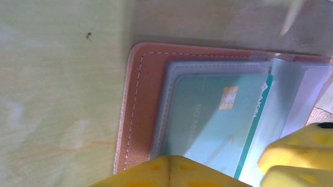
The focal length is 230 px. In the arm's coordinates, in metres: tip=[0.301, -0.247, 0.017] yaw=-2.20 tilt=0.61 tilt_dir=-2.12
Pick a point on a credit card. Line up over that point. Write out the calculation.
Credit card: pixel (213, 117)
Spot straight below the gripper: (170, 153)
Gap right in the image ~ 0.024 m
Gap up in the image ~ 0.010 m
Image right, in the arm's axes = (cos(yaw), sin(yaw)) = (cos(-2.20), sin(-2.20)) = (-0.589, -0.808)
Image up, in the arm's axes = (-sin(yaw), cos(yaw)) = (0.808, -0.589)
Move = gap right * image right + gap up * image up = 0.024 * (-0.589, -0.808) + 0.010 * (0.808, -0.589) = (-0.006, -0.025) m
New position = tip + move = (0.301, -0.247) + (-0.006, -0.025) = (0.295, -0.272) m
Distance to move = sqrt((-0.006)**2 + (-0.025)**2) = 0.026 m
Lined up before moving (within 0.02 m)? 0.026 >= 0.02, so no
